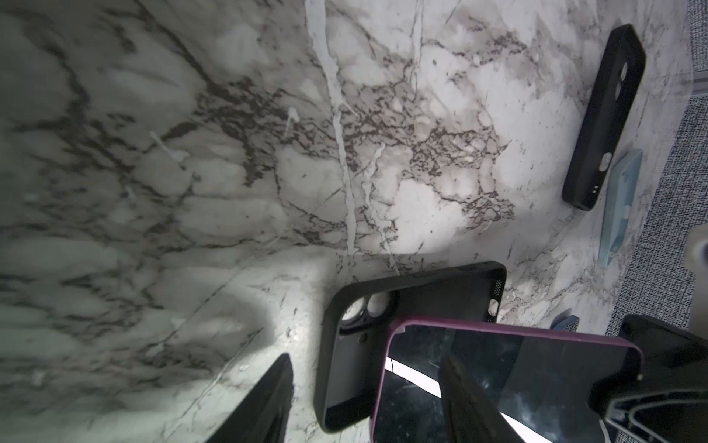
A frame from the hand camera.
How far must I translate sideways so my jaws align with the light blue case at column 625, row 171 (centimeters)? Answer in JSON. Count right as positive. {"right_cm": 32.7}
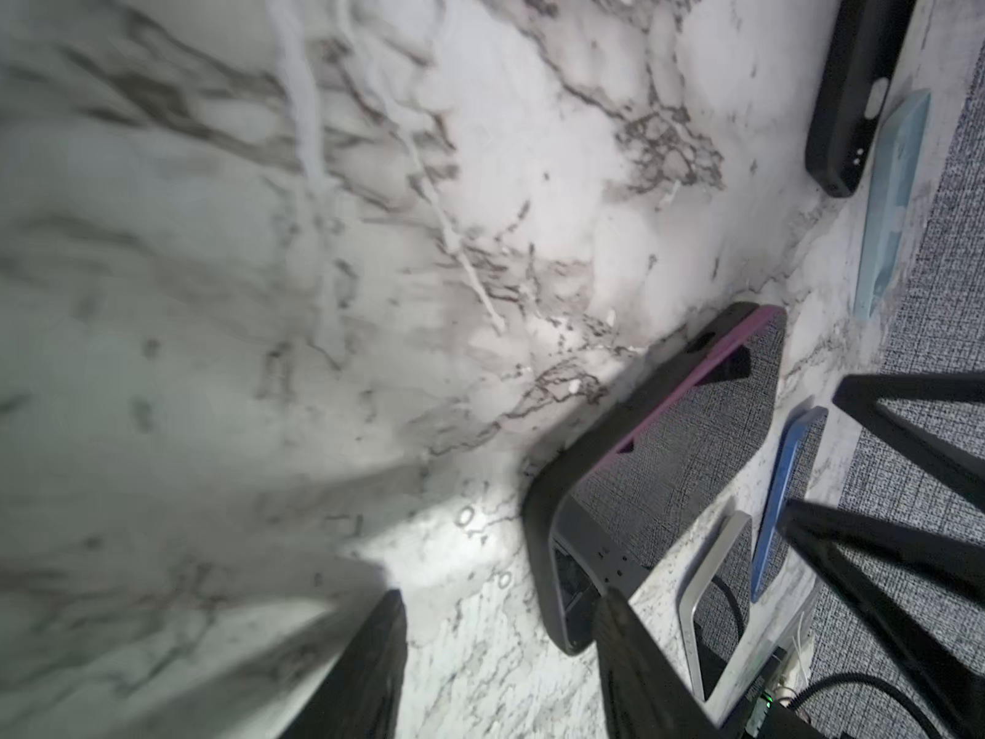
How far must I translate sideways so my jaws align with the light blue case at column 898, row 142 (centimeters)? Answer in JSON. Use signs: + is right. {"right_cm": 27.1}
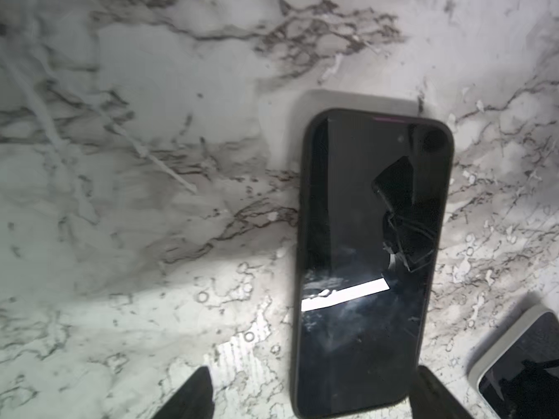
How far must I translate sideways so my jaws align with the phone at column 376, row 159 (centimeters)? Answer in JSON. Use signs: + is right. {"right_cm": 3.3}
